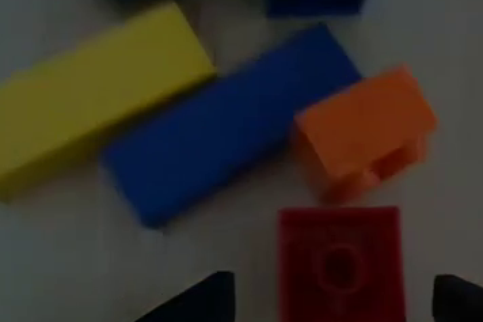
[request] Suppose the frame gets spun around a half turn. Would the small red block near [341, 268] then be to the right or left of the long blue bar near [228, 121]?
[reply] left
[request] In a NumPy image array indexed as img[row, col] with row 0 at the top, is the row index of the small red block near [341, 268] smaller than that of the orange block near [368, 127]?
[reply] no
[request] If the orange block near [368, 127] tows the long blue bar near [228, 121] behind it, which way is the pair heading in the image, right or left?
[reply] right
